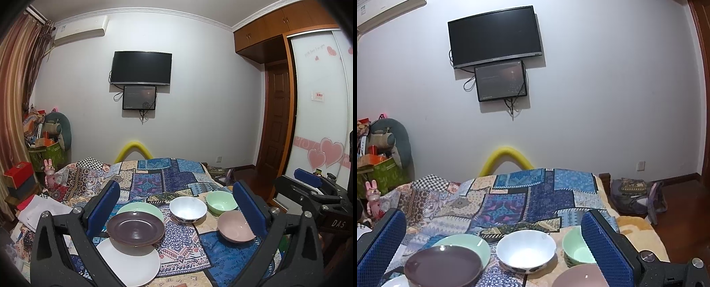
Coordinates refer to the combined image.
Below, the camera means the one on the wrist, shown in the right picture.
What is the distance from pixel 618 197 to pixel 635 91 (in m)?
0.907

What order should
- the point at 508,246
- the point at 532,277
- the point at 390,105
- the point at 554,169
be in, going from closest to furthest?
the point at 532,277, the point at 508,246, the point at 554,169, the point at 390,105

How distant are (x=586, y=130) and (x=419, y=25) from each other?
1795 mm

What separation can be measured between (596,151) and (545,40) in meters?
1.029

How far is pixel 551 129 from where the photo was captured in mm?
1749

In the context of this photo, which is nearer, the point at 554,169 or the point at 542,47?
the point at 554,169

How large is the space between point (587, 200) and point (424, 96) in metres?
1.612

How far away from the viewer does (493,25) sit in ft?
4.873

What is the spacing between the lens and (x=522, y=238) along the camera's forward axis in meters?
0.517

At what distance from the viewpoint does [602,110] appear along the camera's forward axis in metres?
1.715

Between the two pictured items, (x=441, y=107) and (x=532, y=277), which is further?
(x=441, y=107)

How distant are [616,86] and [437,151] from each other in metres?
1.715

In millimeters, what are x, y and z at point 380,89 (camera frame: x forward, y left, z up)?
(1645, 1508, 578)

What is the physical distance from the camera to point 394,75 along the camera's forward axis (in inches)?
63.91

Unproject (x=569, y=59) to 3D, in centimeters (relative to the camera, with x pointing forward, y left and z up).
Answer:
(162.3, -32.0, 68.4)

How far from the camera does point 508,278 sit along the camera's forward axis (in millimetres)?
399

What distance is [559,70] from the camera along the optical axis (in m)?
1.643

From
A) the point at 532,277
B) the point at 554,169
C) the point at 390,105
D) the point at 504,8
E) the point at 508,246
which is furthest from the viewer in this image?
the point at 390,105

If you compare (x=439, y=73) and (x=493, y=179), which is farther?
(x=439, y=73)

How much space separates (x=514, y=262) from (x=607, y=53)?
1.707 m

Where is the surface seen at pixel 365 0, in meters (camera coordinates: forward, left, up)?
(1.328, 1.715, 1.659)

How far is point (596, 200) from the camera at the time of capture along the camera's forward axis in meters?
0.812

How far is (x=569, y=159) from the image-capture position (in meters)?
1.808
